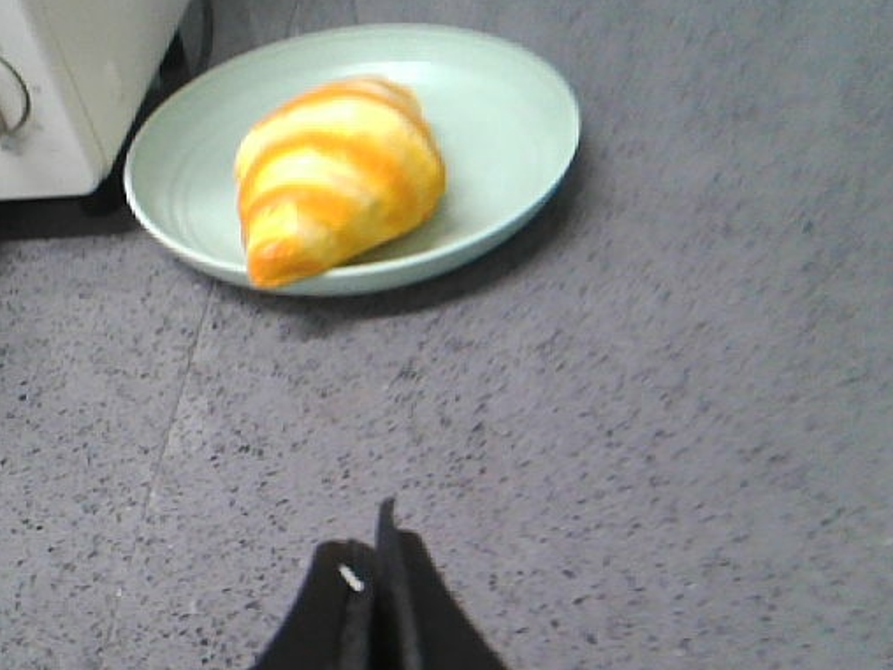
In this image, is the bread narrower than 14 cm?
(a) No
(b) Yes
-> b
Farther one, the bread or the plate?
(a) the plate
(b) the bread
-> a
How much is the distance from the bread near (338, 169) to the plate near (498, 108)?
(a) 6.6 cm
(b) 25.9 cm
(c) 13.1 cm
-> c
